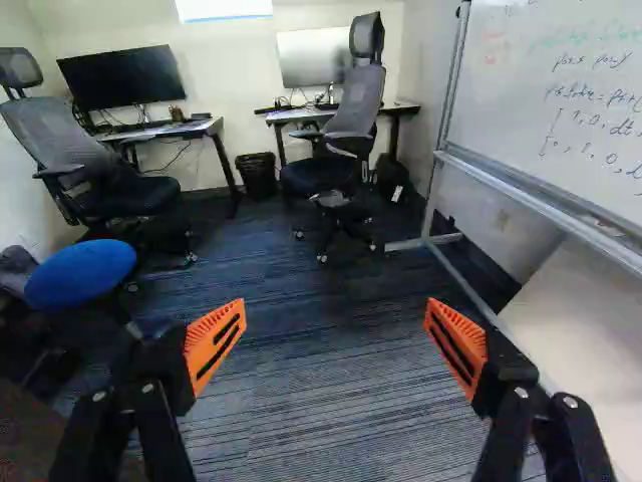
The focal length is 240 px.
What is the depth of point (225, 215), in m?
2.227
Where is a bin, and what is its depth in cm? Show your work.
Pixel: (257, 175)
Endpoints: (254, 154), (259, 200)
Apparent size = sqrt((259 - 254)^2 + (200 - 154)^2) = 46 px
Physical size ≈ 43.6 cm
Distance = focal length * physical size / apparent size = 240 * 43.6 / 46 = 227.5 cm
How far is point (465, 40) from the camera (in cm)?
95.8
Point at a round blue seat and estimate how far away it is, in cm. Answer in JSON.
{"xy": [83, 272], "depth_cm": 78.7}
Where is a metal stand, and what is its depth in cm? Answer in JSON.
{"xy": [548, 200], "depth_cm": 72.9}
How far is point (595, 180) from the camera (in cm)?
59.6
